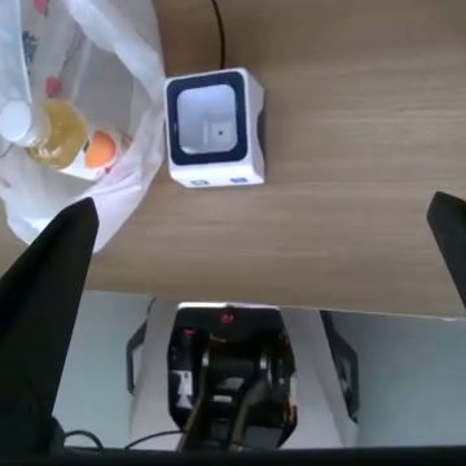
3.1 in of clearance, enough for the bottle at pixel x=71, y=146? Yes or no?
Yes.
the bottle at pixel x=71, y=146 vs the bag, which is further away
The bag.
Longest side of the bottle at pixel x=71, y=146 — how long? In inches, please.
4 in.
